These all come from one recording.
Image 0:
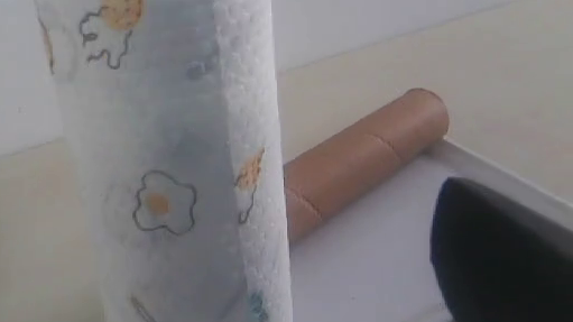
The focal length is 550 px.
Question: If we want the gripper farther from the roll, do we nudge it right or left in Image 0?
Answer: right

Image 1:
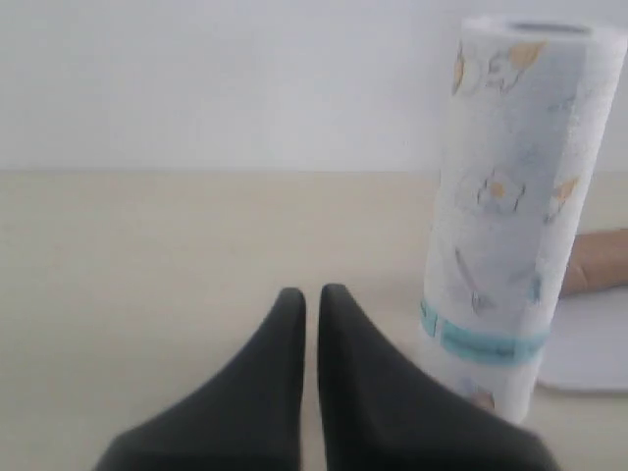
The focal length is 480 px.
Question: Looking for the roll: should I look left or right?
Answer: right

